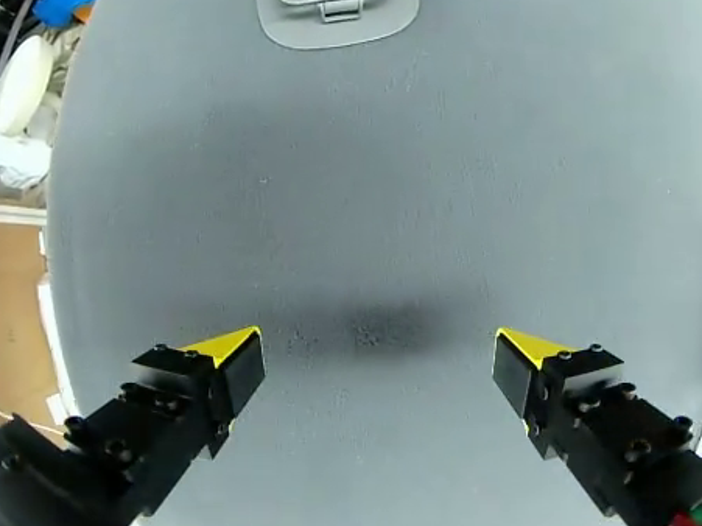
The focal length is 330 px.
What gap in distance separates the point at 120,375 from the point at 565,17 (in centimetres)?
32.6

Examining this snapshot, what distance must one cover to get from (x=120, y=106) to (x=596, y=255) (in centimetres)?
26.1

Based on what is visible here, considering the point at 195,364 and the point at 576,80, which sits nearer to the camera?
the point at 195,364

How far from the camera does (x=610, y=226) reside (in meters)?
0.13

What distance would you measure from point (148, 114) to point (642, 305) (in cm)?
28.7

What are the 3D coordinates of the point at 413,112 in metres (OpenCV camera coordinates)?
(0.026, -0.064, 0.128)

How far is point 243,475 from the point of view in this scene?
14.4 cm

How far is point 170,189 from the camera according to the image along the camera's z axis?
133 mm

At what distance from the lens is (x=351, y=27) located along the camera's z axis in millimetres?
125

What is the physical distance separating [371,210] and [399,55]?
7.4cm

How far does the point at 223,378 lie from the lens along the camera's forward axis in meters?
0.08

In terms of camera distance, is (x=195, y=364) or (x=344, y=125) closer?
(x=195, y=364)

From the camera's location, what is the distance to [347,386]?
0.14 metres

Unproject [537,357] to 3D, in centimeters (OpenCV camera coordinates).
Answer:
(5.0, 2.7, 7.7)

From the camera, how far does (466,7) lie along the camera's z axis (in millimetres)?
123

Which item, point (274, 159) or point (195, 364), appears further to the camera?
point (274, 159)

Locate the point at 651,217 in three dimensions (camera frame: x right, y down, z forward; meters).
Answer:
(0.171, -0.019, 0.128)

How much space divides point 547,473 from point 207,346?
0.19 meters

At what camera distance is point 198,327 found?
0.14 m

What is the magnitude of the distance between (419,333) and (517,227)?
63 mm

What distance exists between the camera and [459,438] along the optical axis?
140 millimetres
